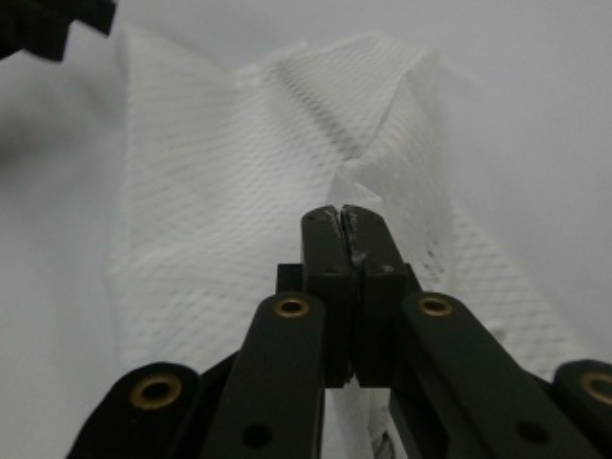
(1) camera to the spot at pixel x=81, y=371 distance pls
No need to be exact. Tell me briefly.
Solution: Maybe 206 mm.
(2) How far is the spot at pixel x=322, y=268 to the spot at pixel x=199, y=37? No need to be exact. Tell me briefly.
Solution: Just about 340 mm.
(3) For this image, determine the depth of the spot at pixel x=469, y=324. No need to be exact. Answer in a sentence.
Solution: That's 68 mm.
